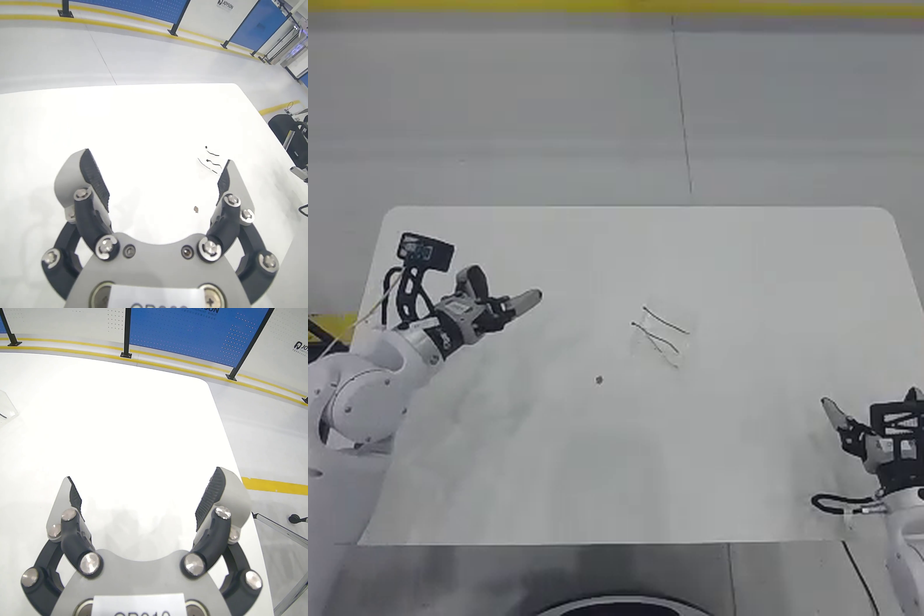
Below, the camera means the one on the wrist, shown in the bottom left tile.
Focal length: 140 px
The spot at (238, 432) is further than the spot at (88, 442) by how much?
1267 mm
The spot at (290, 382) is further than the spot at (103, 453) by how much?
1840 mm
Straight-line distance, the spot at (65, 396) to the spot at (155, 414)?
195 mm
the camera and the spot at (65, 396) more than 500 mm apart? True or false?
false
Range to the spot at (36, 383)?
289 mm
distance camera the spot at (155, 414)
297 mm
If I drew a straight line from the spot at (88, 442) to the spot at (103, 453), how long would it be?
36 mm
